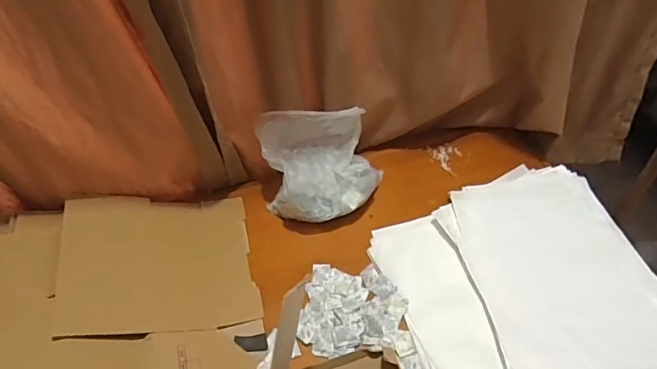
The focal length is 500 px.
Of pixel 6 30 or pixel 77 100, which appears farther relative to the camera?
pixel 77 100

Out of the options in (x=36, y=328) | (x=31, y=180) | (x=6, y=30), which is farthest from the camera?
(x=31, y=180)

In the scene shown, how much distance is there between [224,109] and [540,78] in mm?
549

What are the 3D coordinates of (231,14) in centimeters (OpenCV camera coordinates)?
(-14.6, -25.6, 74.6)

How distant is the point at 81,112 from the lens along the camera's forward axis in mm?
744

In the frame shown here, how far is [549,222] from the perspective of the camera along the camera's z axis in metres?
0.848

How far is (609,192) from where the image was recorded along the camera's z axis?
129.1 cm

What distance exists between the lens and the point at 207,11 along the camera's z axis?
71.0 cm

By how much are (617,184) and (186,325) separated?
3.673 ft

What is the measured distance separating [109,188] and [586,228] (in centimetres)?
82.8

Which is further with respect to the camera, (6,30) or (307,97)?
(307,97)

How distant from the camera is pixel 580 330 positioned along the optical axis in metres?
0.726

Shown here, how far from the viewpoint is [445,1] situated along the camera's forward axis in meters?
0.780

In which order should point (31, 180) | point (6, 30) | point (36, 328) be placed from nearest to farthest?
1. point (6, 30)
2. point (36, 328)
3. point (31, 180)

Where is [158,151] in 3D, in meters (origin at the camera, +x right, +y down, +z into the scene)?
(-0.298, -0.057, 0.864)

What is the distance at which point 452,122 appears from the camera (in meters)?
1.072

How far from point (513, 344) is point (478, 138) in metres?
0.466

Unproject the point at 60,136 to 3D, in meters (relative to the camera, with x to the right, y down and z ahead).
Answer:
(-0.410, -0.073, 0.754)

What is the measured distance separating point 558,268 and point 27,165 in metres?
0.857

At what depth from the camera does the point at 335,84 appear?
88.3 centimetres

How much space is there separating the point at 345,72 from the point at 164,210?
0.416 m

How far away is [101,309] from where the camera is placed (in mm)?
749

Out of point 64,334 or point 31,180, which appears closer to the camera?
point 64,334
